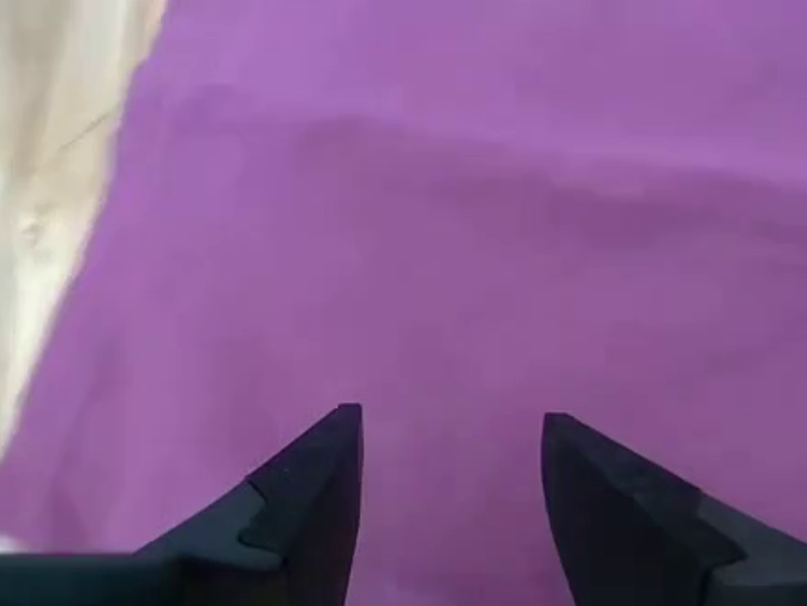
required vertical end effector shift to the pink towel located at (490, 209), wrist frame = up by 33 millimetres
the pink towel located at (490, 209) left or right of hand = right
